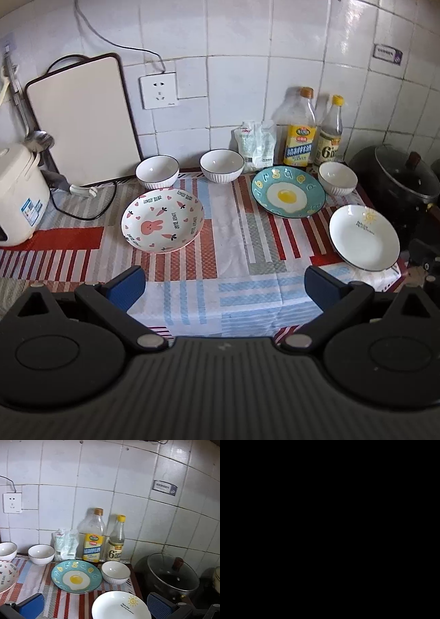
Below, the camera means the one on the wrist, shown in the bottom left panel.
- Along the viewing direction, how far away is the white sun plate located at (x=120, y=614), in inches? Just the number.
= 18.7
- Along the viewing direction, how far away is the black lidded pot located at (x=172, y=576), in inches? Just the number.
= 24.4
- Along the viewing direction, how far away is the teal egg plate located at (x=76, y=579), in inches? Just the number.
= 23.7
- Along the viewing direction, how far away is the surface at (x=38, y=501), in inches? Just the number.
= 23.2
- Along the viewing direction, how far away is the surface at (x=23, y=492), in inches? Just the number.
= 22.2
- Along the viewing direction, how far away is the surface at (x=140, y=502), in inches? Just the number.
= 24.7
